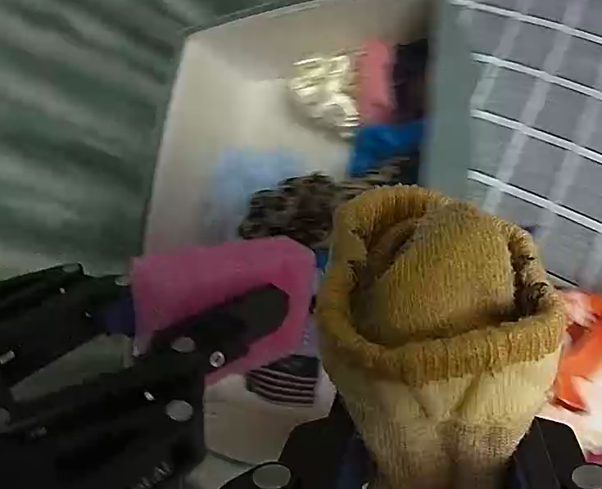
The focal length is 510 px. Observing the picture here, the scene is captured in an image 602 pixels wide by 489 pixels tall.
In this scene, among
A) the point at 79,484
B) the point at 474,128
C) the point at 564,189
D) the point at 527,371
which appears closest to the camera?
the point at 527,371

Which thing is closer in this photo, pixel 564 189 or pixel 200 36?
pixel 564 189

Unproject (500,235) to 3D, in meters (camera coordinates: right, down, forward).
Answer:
(0.033, -0.002, 0.080)

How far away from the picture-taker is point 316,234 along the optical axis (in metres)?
0.30

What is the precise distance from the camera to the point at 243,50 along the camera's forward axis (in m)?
0.37

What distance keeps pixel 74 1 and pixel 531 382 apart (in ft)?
2.33

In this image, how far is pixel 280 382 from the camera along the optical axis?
296mm

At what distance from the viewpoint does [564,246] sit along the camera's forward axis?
27.6cm

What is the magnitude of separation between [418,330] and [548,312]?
2.1cm

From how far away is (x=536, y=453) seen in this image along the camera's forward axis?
79 mm

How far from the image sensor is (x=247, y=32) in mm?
346

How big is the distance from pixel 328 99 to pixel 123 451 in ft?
0.85

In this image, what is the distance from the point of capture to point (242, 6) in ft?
2.59

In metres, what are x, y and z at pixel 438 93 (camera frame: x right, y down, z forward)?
(0.068, -0.078, 0.245)

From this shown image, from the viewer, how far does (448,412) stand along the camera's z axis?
0.07 metres

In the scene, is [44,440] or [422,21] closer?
[44,440]

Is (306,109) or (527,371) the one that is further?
(306,109)

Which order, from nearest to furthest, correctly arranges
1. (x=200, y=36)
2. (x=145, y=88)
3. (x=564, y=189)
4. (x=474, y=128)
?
(x=564, y=189)
(x=474, y=128)
(x=200, y=36)
(x=145, y=88)

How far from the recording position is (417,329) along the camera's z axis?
0.07 m

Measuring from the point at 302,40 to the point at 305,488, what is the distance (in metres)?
0.33

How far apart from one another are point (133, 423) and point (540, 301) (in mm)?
106

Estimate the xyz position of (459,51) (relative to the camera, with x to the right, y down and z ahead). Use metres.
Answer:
(0.093, -0.120, 0.283)
